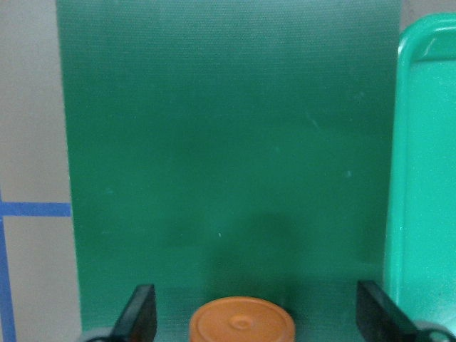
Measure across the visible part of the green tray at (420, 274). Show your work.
Actual span: about 20.2 cm
Edge pixels: (420, 20), (420, 320)
Apparent span = 320 - 20 = 300 px
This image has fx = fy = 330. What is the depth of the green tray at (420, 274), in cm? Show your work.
Depth = focal length * actual span / apparent span = 330 * 20.2 / 300 = 22.2 cm
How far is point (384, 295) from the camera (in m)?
0.13
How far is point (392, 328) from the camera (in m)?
0.11
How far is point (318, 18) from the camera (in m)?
0.15
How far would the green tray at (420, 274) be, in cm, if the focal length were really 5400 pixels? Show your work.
Depth = focal length * actual span / apparent span = 5400 * 20.2 / 300 = 363.6 cm
